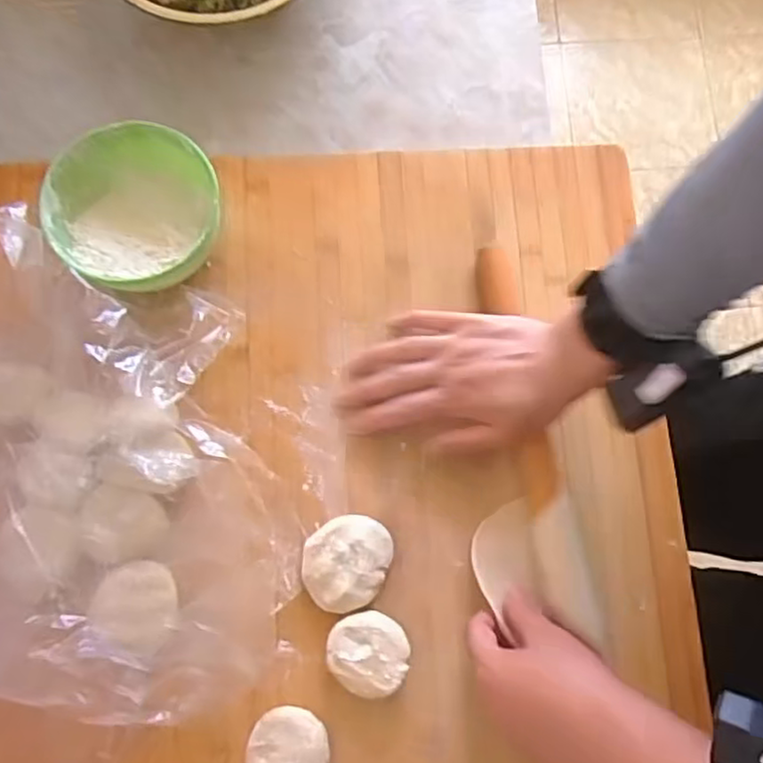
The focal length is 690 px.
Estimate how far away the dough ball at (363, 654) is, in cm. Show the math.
Edge pixels: (368, 610), (368, 699)
Real span: about 6.3 cm
Span in the image = 699 - 610 = 89 px
Depth = focal length * real span / span in the image = 690 * 6.3 / 89 = 48.8 cm
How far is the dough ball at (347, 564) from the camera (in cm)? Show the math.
Edge pixels: (347, 514), (347, 614)
Real span: about 7.3 cm
Span in the image = 614 - 514 = 100 px
Depth = focal length * real span / span in the image = 690 * 7.3 / 100 = 50.4 cm
